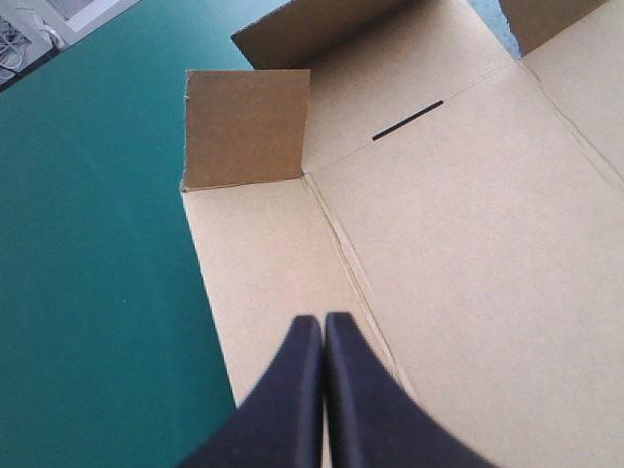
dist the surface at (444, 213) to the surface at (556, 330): 0.102 m
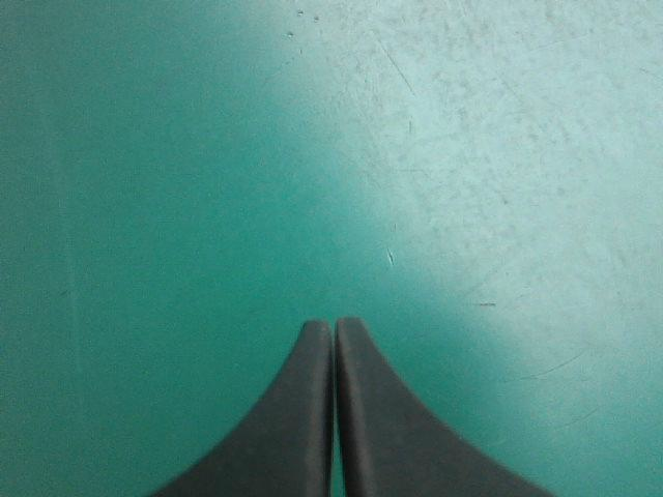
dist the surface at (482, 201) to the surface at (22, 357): 0.279 m
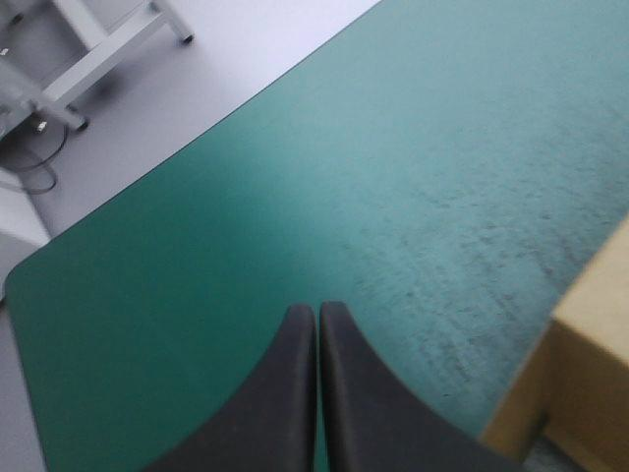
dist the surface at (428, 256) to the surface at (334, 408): 0.420 m
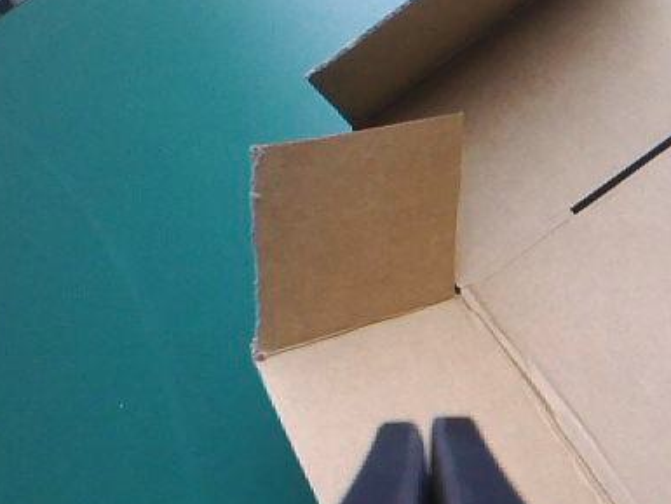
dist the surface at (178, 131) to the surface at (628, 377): 0.313 m
